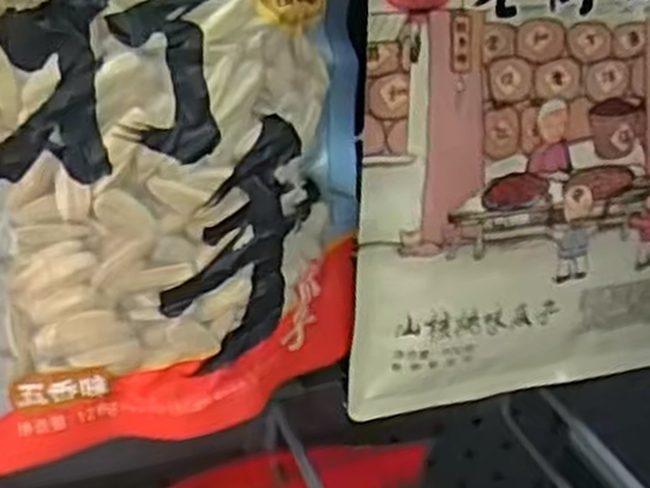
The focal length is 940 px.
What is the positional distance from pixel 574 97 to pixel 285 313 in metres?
0.14

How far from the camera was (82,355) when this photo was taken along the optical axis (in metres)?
0.29

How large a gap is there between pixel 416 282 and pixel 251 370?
73 mm

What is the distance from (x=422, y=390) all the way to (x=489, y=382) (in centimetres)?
3.2

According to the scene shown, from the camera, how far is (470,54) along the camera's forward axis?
0.34 meters

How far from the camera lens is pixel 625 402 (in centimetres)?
64.3

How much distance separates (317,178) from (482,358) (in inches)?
4.33

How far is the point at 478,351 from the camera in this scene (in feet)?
1.26

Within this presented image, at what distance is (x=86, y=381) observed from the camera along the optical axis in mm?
299

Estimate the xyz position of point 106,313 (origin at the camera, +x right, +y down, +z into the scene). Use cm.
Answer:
(-6.9, 2.2, 29.3)

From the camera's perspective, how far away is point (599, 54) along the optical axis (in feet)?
1.18

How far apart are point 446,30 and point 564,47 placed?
2.05 inches

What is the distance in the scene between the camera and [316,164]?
33.1 cm

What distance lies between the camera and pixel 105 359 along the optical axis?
0.30m

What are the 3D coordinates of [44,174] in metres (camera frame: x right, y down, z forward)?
(-0.082, -0.021, 0.270)

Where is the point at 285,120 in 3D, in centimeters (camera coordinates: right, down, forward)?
(-1.3, -4.1, 30.7)

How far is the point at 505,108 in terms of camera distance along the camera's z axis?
0.35 meters
